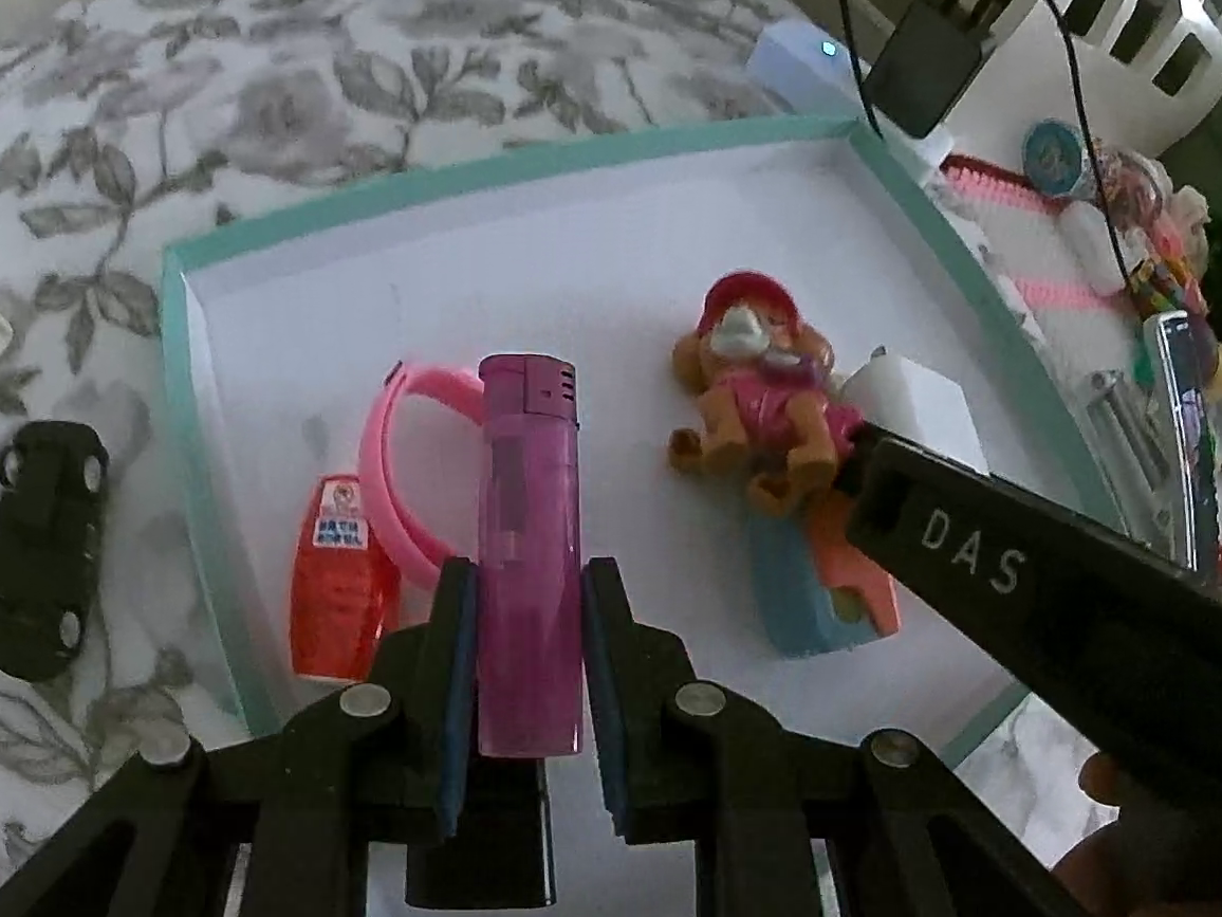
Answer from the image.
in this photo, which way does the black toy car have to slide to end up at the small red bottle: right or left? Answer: Right
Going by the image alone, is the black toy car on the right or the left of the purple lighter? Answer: Left
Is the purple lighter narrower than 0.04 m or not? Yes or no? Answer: Yes
